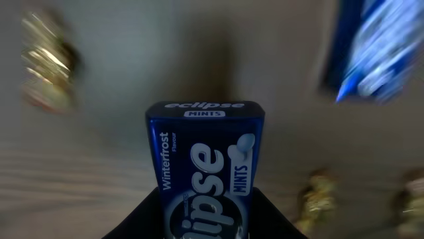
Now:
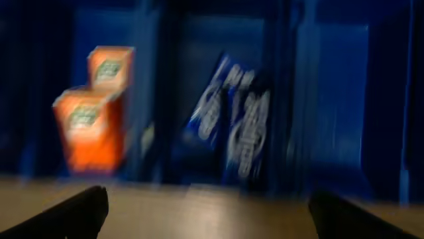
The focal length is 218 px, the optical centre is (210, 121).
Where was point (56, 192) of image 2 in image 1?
out of view
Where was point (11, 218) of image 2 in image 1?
out of view
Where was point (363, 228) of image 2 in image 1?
on the gripper
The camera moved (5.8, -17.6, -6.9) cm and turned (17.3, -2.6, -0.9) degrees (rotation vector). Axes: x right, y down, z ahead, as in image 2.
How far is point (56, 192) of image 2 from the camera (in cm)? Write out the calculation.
Match in image 1: out of view, so can't triangulate
Depth by eye ~ 21.6 cm
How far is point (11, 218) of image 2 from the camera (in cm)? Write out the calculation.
Match in image 1: out of view, so can't triangulate
Depth by eye ~ 21.6 cm
